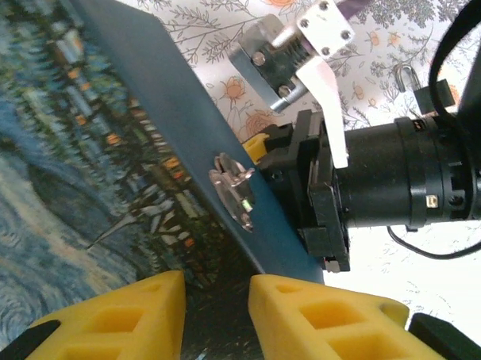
Q1. I need the distance between the fingertips and the dark blue swirly-print box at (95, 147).
A1. approx 0.060 m

Q2. In this wrist-cam shot, is the padlock on the left or the right side of the fingers?
A2. Hmm, right.

Q3. how far till the fingertips are even with the padlock
A3. The padlock: 0.270 m.

